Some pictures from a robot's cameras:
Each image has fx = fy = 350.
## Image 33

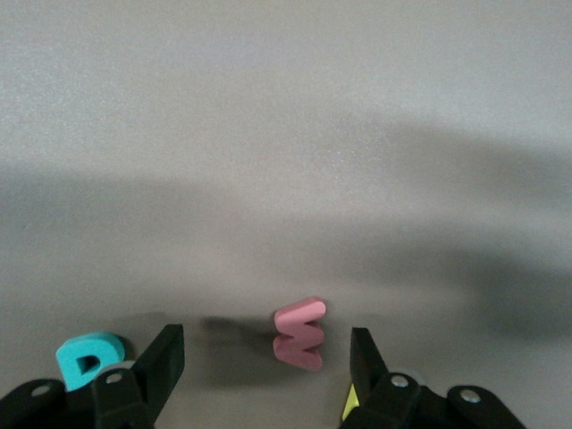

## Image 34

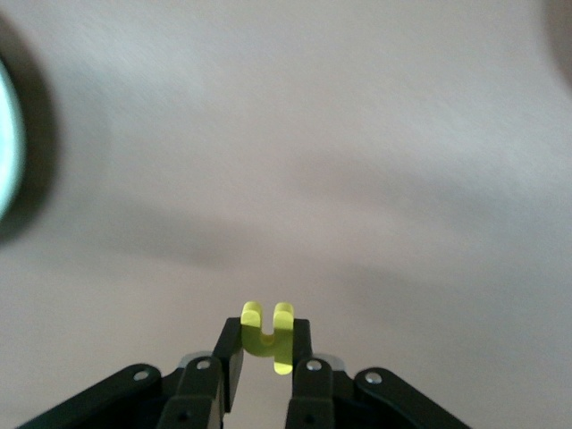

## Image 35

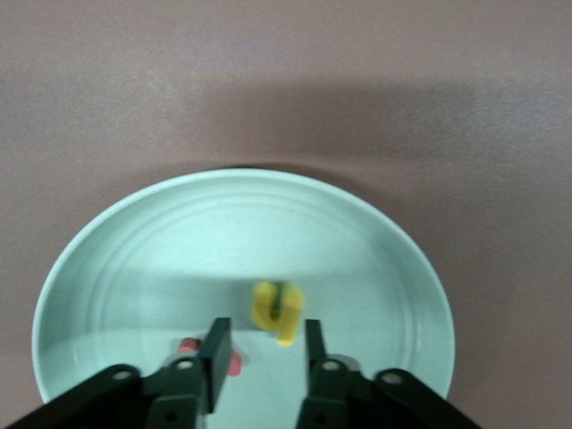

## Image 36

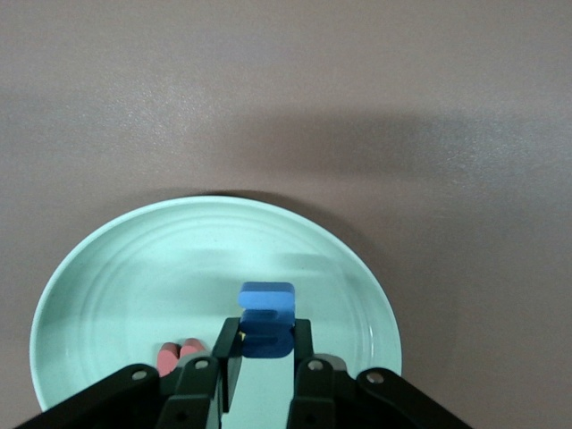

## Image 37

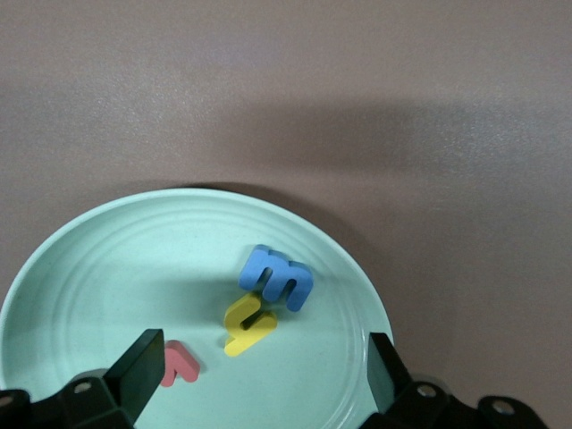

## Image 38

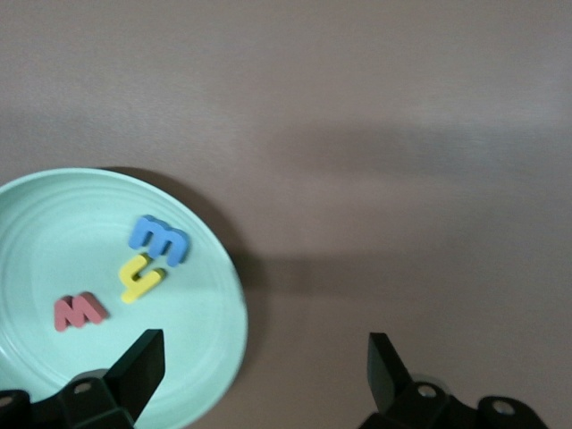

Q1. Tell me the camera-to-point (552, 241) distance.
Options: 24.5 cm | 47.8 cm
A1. 24.5 cm

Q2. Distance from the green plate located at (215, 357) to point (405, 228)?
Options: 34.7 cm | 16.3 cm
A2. 16.3 cm

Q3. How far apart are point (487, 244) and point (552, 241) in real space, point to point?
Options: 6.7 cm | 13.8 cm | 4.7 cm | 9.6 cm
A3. 4.7 cm

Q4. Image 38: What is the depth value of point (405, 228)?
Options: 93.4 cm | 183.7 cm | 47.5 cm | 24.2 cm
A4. 24.2 cm

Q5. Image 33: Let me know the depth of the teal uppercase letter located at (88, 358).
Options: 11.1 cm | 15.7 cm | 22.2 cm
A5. 15.7 cm

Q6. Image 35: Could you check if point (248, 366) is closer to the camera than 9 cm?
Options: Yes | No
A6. No

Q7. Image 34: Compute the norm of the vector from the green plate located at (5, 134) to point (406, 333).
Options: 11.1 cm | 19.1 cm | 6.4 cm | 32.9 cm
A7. 32.9 cm

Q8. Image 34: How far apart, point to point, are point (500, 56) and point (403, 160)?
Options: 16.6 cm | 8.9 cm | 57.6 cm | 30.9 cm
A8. 8.9 cm

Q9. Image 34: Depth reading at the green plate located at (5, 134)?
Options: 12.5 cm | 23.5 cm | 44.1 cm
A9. 23.5 cm

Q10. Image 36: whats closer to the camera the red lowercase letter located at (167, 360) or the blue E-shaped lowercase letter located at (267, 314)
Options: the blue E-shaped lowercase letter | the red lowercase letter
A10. the blue E-shaped lowercase letter

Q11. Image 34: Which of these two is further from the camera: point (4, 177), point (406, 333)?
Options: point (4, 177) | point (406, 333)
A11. point (406, 333)

